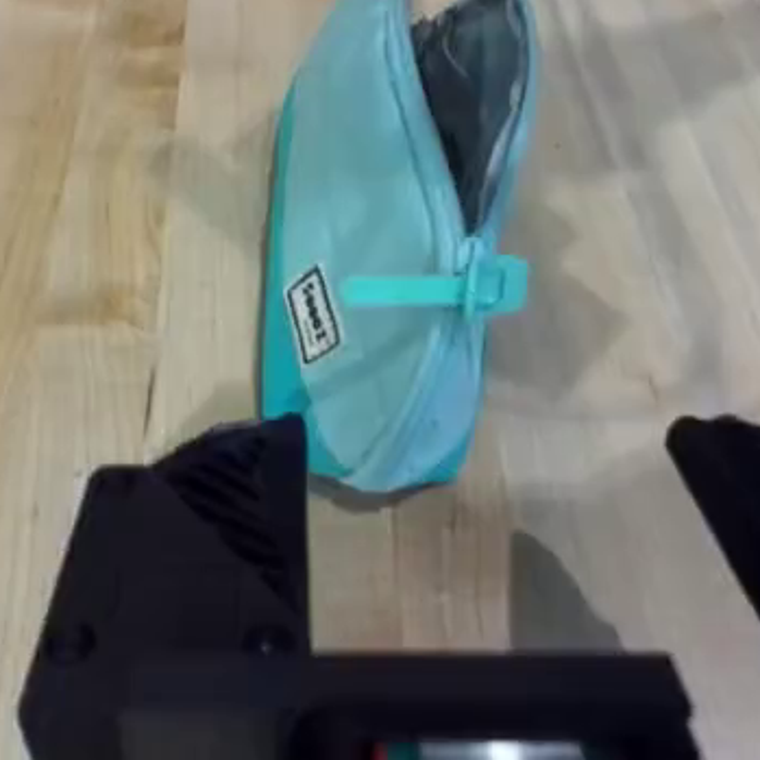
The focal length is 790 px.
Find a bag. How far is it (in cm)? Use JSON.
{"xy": [412, 96], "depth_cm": 25.6}
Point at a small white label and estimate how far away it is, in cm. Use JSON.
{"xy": [310, 301], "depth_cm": 27.6}
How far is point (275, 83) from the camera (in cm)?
40.9
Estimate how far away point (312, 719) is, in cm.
9.4
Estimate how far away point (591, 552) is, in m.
0.293
